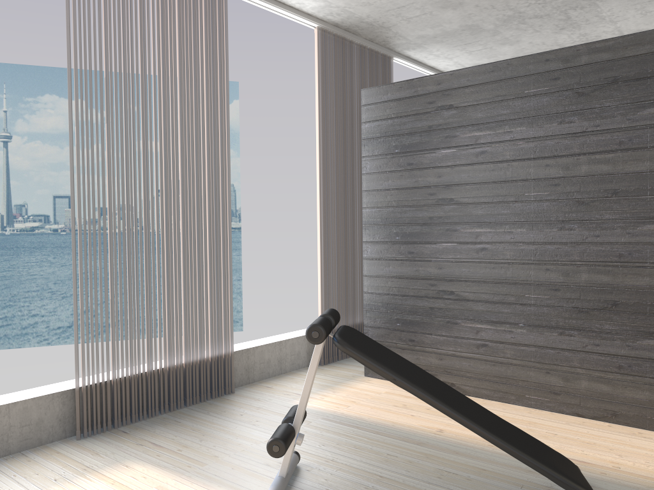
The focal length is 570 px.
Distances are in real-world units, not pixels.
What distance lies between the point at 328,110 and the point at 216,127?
1.19 meters

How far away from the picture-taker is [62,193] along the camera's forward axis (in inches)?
1181

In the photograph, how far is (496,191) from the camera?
356 centimetres

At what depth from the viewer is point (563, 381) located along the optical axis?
3333mm

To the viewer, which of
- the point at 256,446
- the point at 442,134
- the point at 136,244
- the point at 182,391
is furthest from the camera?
the point at 442,134

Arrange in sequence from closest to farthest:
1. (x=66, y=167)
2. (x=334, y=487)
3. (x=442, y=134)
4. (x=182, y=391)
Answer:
(x=334, y=487)
(x=182, y=391)
(x=442, y=134)
(x=66, y=167)

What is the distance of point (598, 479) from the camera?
2.48 meters

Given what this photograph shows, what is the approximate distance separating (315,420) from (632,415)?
1755 mm

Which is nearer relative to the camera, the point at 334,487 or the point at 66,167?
the point at 334,487

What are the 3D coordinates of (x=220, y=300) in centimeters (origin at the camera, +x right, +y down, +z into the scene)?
(-71, 37, 377)

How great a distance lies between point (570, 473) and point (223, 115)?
290 cm

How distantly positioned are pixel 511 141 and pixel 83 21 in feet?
8.35

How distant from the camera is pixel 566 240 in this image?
3300 mm

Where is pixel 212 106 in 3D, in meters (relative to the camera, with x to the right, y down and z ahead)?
(-0.75, -0.91, 3.73)

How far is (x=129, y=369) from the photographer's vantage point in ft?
11.5

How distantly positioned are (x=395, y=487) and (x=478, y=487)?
351mm

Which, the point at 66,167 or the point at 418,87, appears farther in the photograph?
the point at 66,167

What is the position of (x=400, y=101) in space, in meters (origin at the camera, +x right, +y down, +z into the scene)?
(0.51, -1.01, 3.98)

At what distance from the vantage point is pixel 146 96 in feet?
10.9

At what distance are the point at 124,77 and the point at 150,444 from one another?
2.02 meters

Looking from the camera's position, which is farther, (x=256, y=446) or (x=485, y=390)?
(x=485, y=390)

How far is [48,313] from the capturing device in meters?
29.9

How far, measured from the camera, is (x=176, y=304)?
3497mm
